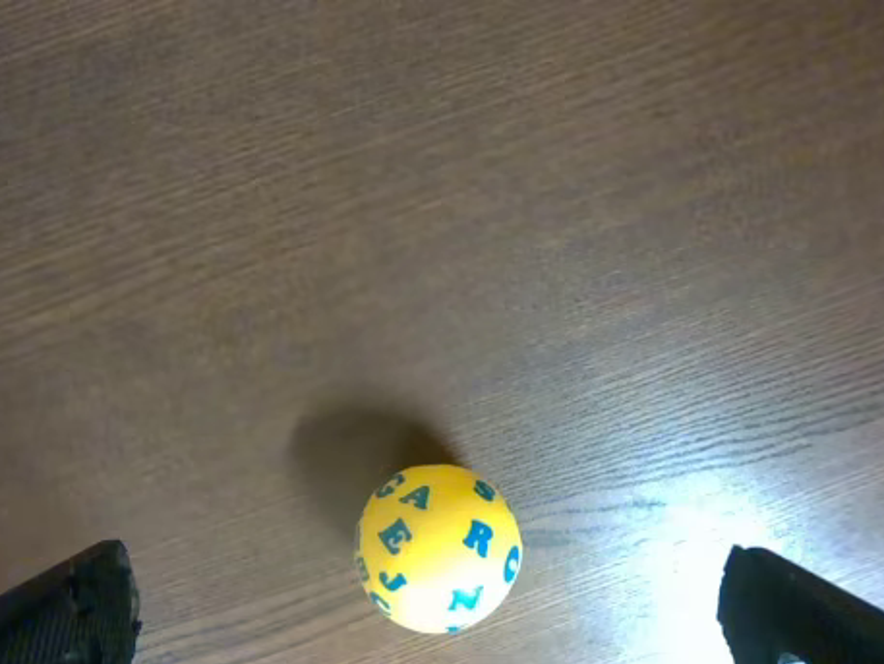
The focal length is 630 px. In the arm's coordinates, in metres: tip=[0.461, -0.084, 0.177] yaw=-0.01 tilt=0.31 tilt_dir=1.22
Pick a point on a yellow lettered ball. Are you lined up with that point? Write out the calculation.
Yellow lettered ball: at (438, 543)
Going straight down, the gripper lands at: (391, 370)
Offset right in the image ≈ 0.015 m
Offset up in the image ≈ -0.053 m
Image right, in the arm's axes = (cos(yaw), sin(yaw)) = (cos(-0.01), sin(-0.01)) = (1.000, -0.010)
Image up, in the arm's axes = (-sin(yaw), cos(yaw)) = (0.010, 1.000)
Move = offset right × image right + offset up × image up = 0.015 × (1.000, -0.010) + (-0.053) × (0.010, 1.000) = (0.014, -0.053) m
Target = tip + move = (0.461, -0.084) + (0.014, -0.053) = (0.475, -0.137) m
Length of the move = √(0.014² + (-0.053)²) = 0.055 m
Lined up (within 0.02 m)? 0.055 ≥ 0.02, so no
